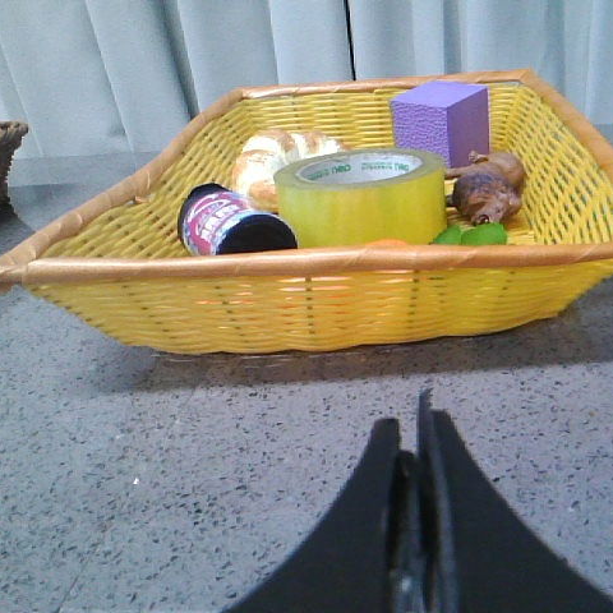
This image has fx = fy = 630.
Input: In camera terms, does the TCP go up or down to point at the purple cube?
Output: up
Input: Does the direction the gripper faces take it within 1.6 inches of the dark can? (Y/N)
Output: N
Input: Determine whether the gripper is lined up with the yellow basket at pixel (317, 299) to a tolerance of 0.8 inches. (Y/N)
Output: N
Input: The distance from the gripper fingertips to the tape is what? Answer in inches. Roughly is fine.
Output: approx. 10 inches
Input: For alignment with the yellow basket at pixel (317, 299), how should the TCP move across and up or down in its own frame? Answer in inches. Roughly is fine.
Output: left by 2 inches; down by 1 inch
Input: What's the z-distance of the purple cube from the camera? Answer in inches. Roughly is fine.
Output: approx. 19 inches
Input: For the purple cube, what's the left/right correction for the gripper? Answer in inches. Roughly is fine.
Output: 1 inch right
